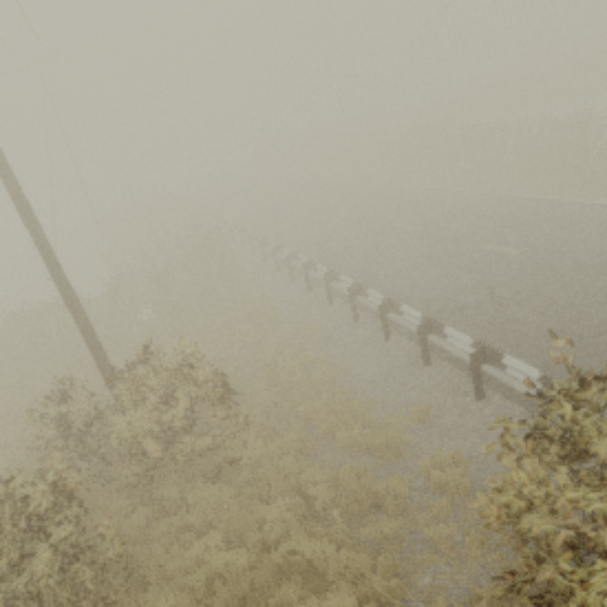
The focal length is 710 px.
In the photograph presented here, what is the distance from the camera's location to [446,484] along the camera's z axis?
997 cm

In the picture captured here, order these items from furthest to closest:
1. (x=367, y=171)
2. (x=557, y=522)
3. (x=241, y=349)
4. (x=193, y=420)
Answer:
(x=367, y=171) > (x=241, y=349) > (x=193, y=420) > (x=557, y=522)

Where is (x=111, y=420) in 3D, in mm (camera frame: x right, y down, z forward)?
(-3553, 2147, 12548)

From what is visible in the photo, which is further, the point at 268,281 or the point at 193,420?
the point at 268,281

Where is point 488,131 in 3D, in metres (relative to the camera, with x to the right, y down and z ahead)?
(6.94, -6.37, 32.14)

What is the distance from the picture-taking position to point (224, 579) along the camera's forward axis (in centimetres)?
932

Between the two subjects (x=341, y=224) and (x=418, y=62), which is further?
(x=418, y=62)

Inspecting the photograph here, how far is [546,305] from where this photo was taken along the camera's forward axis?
15.3 meters

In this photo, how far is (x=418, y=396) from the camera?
43.7 feet

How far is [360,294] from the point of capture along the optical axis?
18132mm

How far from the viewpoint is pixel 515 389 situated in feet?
40.5

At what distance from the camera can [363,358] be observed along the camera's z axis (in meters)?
15.8

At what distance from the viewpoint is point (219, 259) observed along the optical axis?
2510 centimetres

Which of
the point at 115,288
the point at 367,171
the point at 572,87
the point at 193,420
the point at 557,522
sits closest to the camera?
the point at 557,522

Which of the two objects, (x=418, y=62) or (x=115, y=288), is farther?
(x=418, y=62)

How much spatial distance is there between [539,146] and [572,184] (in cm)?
733

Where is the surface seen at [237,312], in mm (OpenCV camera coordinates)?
(-2025, 354, 21015)
